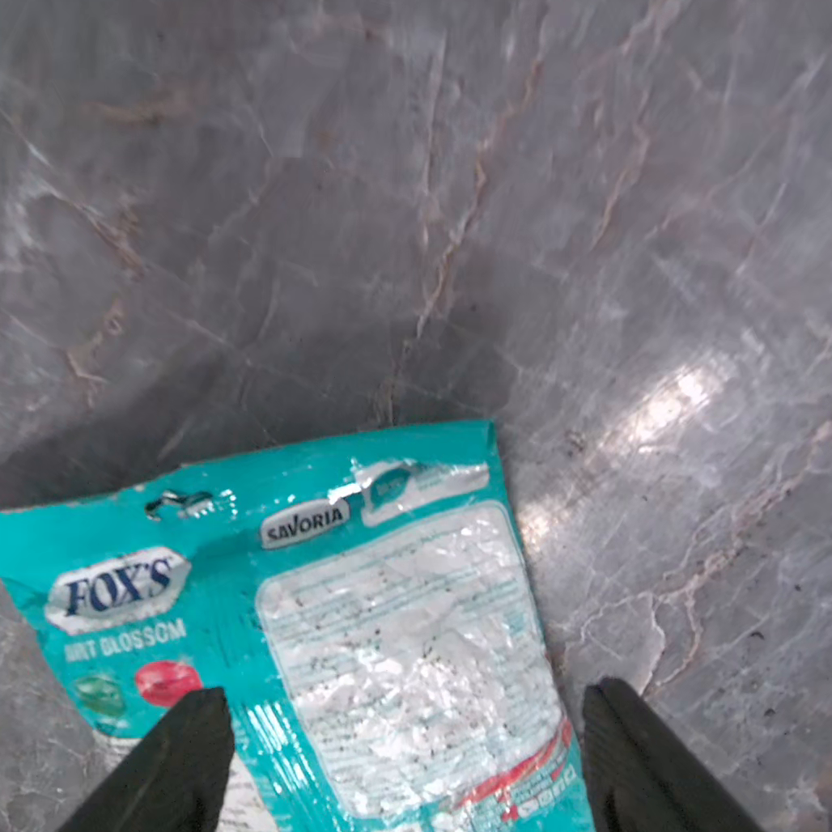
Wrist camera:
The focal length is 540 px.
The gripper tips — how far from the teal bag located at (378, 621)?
about 0.028m
